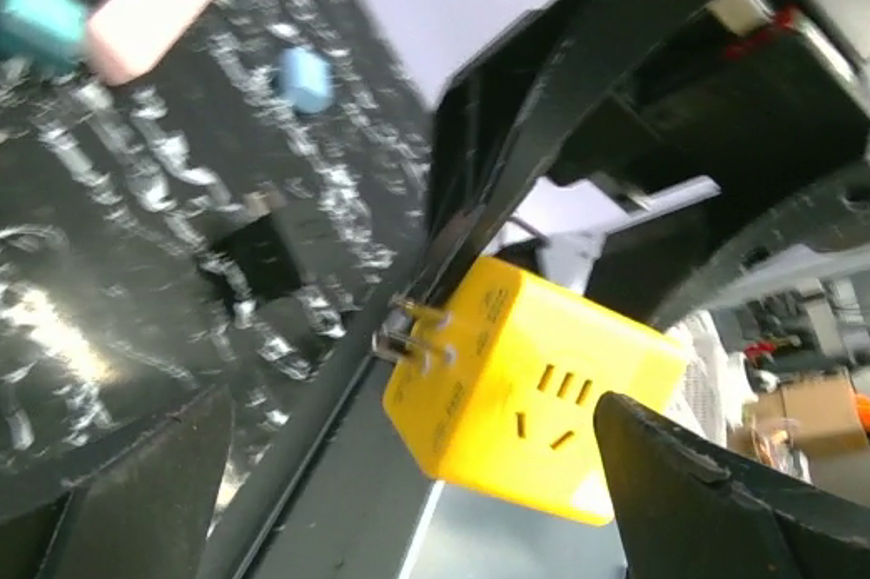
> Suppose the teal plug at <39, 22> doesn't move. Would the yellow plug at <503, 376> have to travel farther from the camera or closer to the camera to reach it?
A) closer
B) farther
B) farther
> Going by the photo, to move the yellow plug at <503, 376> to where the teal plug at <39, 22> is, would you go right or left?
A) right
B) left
B) left
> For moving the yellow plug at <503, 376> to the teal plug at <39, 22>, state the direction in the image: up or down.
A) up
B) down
A) up
